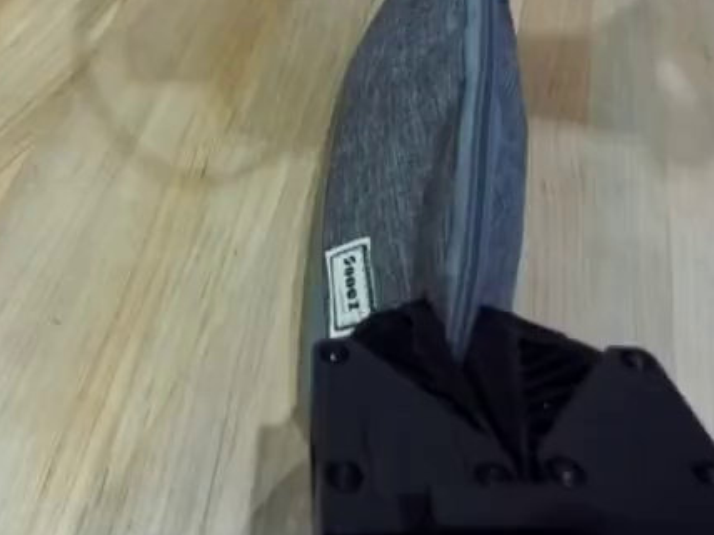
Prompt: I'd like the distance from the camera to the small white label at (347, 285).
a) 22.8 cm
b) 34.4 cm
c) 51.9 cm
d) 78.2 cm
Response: a)

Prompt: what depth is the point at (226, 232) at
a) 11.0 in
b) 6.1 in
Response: a)

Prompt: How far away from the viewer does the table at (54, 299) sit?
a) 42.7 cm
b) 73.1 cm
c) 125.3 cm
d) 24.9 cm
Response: d)

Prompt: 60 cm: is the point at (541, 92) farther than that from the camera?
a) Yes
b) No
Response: b)

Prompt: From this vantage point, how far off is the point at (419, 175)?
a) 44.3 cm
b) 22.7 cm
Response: b)

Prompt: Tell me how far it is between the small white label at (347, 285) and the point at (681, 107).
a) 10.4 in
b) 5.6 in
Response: a)

